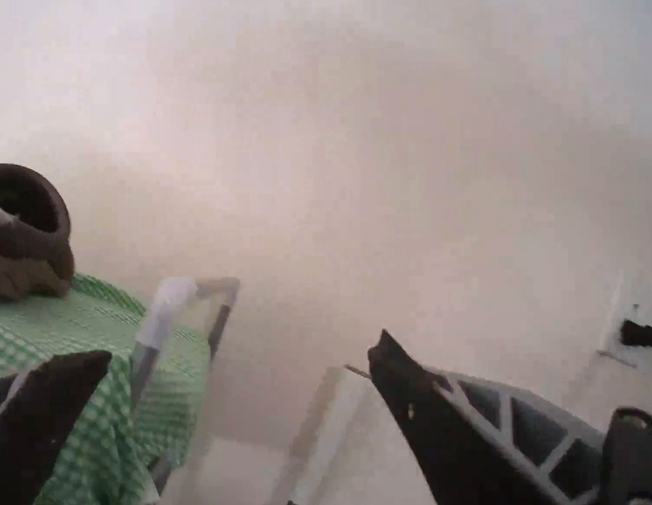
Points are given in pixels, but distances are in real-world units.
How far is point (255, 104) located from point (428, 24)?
0.246 metres

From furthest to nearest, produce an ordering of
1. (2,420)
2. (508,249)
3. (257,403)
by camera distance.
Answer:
(508,249) > (257,403) > (2,420)

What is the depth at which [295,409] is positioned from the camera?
48.7 cm

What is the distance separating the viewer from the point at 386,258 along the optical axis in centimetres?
51.1

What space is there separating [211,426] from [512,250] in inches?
16.18

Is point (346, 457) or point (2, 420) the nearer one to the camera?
point (2, 420)

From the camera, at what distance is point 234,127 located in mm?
512

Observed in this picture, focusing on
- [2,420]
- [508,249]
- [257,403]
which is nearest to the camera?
[2,420]

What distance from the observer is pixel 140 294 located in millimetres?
483

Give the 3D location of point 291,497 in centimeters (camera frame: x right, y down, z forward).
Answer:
(-3.0, 26.5, 44.0)

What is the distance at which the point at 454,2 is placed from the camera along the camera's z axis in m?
0.548

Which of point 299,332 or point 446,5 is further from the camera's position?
point 446,5

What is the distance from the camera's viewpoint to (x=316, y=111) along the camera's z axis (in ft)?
1.709

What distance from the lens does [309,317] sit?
0.497m

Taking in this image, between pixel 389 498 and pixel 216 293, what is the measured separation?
315mm

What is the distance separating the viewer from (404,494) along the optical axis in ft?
1.601

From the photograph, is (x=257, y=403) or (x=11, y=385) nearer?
(x=11, y=385)

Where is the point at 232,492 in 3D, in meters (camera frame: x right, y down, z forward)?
(-0.103, 0.285, 0.471)

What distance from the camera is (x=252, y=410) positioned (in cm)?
48.2

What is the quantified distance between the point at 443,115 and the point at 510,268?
0.200 metres

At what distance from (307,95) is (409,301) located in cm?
27.8

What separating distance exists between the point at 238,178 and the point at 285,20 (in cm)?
22.1

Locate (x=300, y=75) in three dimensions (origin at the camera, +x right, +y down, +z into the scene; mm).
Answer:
(-26, -224, 524)
